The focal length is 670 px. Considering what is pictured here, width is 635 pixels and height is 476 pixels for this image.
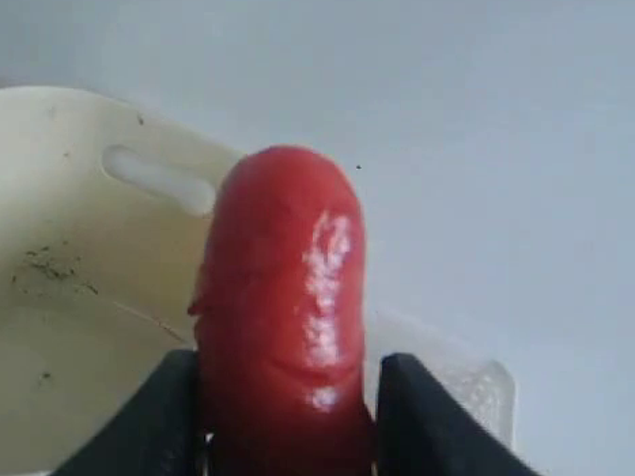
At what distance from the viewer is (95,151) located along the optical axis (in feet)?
1.348

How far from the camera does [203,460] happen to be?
113 mm

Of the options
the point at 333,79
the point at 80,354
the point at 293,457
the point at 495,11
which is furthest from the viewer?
the point at 80,354

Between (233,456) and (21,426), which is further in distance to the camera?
(21,426)

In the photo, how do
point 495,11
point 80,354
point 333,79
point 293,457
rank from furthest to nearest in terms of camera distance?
point 80,354
point 333,79
point 495,11
point 293,457

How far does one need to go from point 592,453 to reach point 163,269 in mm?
285

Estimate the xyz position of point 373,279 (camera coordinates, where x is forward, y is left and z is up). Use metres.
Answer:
(0.404, -0.033, -0.025)

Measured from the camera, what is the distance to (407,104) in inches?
13.68

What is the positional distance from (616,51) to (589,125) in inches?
1.43

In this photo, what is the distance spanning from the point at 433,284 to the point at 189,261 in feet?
0.504

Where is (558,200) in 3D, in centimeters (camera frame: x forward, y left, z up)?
(34.9, -12.2, 1.9)

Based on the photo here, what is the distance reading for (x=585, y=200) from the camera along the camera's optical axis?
1.130 feet

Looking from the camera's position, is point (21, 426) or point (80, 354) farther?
point (80, 354)

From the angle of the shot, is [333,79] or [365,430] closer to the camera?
[365,430]

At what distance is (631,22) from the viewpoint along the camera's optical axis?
0.299 m

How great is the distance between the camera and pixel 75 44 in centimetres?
38.9

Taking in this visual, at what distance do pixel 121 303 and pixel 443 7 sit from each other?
0.283m

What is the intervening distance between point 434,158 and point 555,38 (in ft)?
0.269

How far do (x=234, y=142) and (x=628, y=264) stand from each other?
0.222 meters

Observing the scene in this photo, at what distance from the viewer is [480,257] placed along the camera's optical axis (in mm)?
377

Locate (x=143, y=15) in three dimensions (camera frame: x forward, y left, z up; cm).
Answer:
(36.7, 9.7, 12.4)

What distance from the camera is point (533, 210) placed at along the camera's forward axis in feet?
1.164

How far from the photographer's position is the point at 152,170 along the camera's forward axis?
16.17 inches
